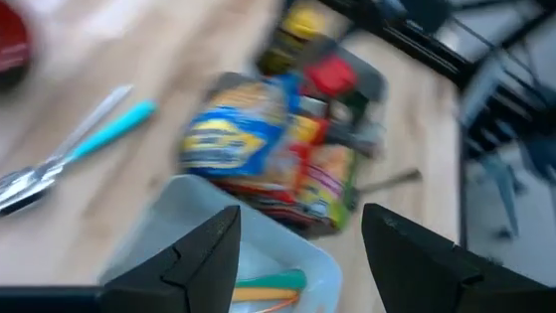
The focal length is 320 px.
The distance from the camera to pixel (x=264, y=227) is 32 centimeters.
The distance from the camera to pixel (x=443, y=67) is 69 centimeters.
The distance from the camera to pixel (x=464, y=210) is 54 centimeters.
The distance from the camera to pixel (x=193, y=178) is 30 centimeters.
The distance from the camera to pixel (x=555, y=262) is 182 centimeters.
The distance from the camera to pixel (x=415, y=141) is 57 centimeters.
